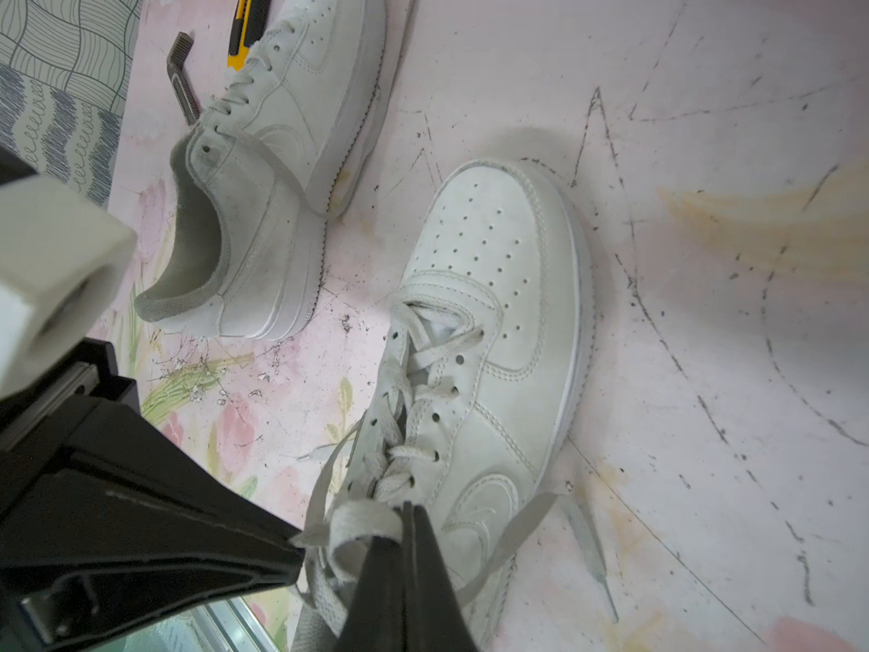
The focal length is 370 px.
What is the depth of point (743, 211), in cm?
16.2
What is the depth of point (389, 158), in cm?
27.3
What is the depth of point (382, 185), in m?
0.276
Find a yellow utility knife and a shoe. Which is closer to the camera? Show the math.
Yellow utility knife: pixel (249, 23), depth ≈ 35.4 cm
Shoe: pixel (263, 152), depth ≈ 22.5 cm
Depths: 22.5 < 35.4
Answer: shoe
